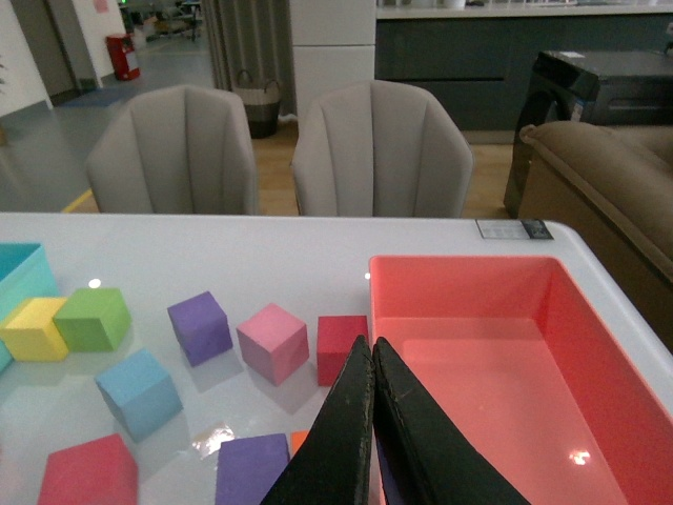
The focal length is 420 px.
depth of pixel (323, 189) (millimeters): 1073
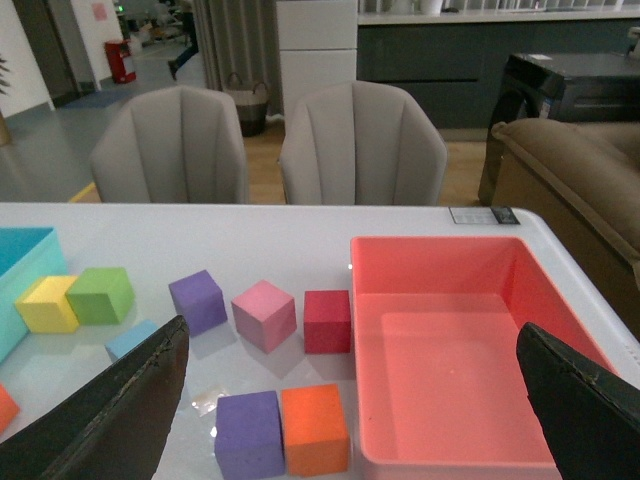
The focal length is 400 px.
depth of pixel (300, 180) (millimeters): 1070
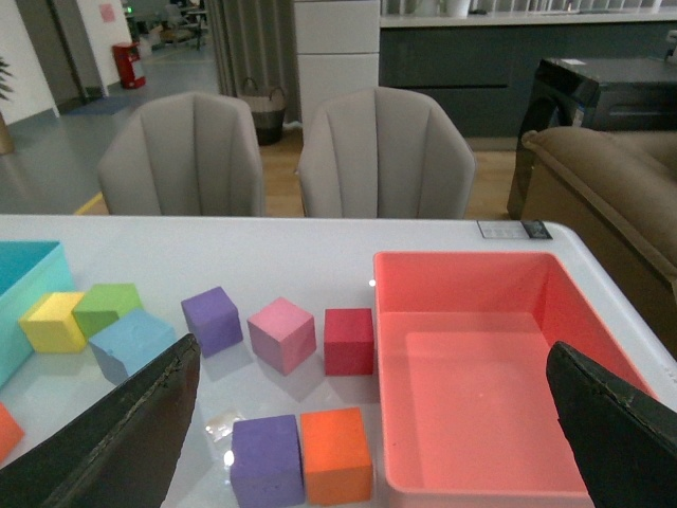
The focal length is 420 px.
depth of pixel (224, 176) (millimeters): 1162
